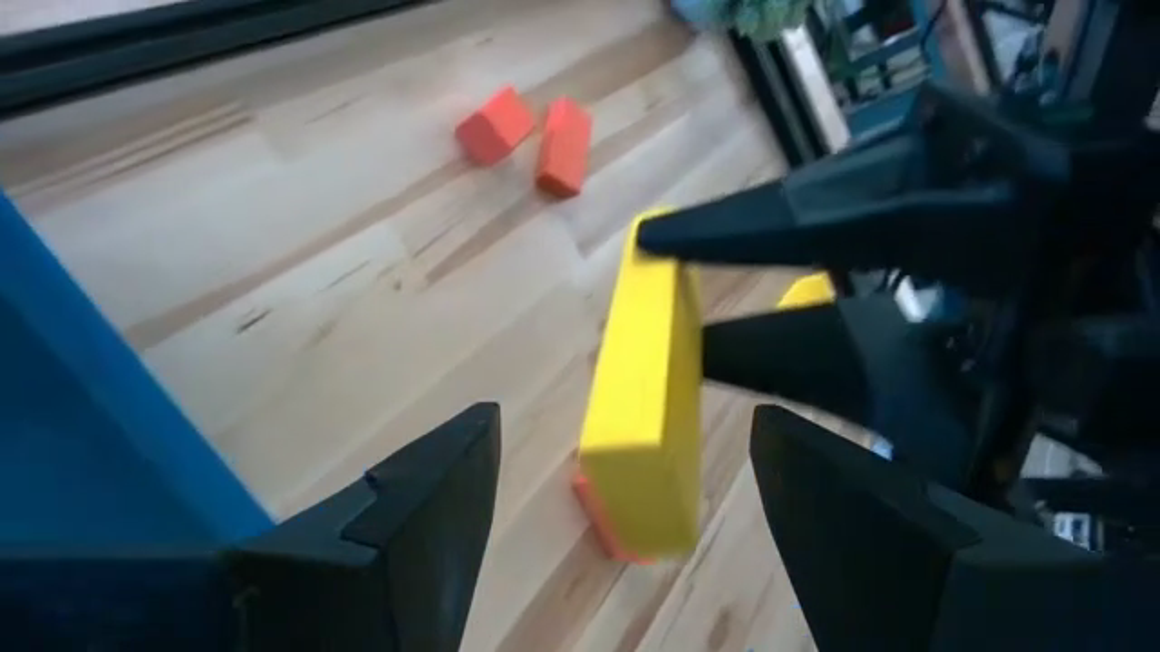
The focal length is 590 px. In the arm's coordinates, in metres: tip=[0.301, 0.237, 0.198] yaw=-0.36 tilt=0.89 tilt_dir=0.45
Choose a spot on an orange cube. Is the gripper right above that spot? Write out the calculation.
Orange cube: at (497, 127)
Spot straight below the gripper: (638, 433)
Offset right in the picture ≈ 0.075 m, ignoring height (the point only appears left of the landing spot because of the viewpoint)
Offset up in the picture ≈ 0.189 m
Picture right, in the arm's axes = (cos(yaw), sin(yaw)) = (cos(-0.36), sin(-0.36)) = (0.936, -0.352)
Picture up, in the arm's axes = (-sin(yaw), cos(yaw)) = (0.352, 0.936)
Move = offset right · picture right + offset up · picture up = 0.075 · (0.936, -0.352) + 0.189 · (0.352, 0.936) = (0.137, 0.151) m
Target = tip + move = (0.301, 0.237) + (0.137, 0.151) = (0.438, 0.388) m
Length of the move = √(0.137² + 0.151²) = 0.204 m
Lined up (within 0.02 m)? 0.204 ≥ 0.02, so no
